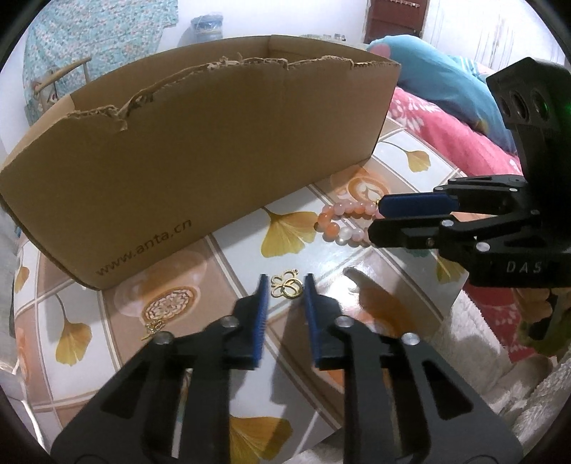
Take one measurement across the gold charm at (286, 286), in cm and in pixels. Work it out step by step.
Actual size ≈ 1.8 cm
Opposite edges: (286, 270), (287, 299)
Size in pixels = √((287 - 286)² + (299 - 270)²) = 29 px
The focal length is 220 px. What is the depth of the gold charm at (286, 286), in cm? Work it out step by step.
Distance from the camera = focal length × actual size / size in pixels = 220 × 1.8 / 29 = 13.7 cm
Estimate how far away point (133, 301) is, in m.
0.113
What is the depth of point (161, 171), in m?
0.090
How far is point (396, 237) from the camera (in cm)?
11.6
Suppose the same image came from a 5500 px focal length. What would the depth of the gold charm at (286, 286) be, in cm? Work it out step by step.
Distance from the camera = focal length × actual size / size in pixels = 5500 × 1.8 / 29 = 341.4 cm
